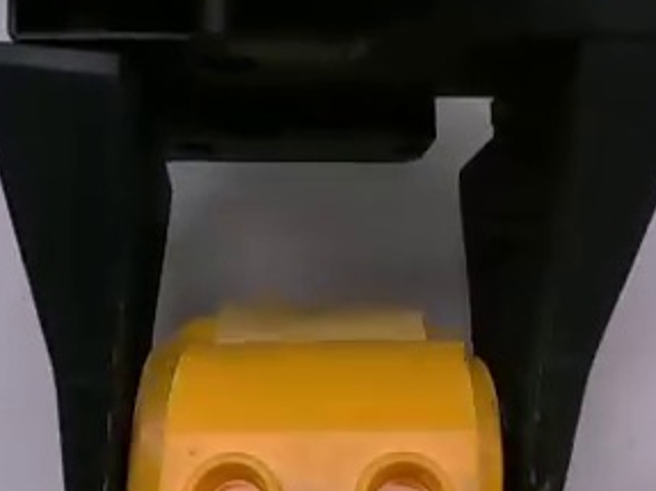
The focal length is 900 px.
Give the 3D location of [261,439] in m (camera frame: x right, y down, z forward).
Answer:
(-0.007, 0.019, 0.090)

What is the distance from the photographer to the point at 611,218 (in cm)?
12.3

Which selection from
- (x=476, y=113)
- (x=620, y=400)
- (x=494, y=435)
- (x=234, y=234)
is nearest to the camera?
(x=494, y=435)

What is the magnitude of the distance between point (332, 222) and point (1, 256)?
7.0 cm

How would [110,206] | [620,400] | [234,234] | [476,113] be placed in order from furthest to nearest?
[476,113]
[234,234]
[620,400]
[110,206]

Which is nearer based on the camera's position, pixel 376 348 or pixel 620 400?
pixel 376 348

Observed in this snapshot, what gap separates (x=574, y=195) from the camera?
0.400 feet

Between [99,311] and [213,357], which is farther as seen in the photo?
[99,311]

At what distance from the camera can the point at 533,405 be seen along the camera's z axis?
130 millimetres

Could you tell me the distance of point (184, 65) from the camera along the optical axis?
0.13 m

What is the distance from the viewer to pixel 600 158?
121 mm

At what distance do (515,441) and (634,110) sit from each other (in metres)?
0.05

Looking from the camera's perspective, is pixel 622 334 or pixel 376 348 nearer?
pixel 376 348

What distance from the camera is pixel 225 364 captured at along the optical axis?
0.10 m

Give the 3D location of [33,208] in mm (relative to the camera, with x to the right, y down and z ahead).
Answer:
(-39, -5, 117)

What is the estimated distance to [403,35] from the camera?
116 millimetres

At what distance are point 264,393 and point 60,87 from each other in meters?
0.05

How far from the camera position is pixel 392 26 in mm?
115

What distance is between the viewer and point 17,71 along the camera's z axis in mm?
113

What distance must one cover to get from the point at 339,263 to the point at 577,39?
0.271ft

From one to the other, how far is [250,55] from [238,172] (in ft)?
0.28

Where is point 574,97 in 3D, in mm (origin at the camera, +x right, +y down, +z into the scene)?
(33, -20, 119)
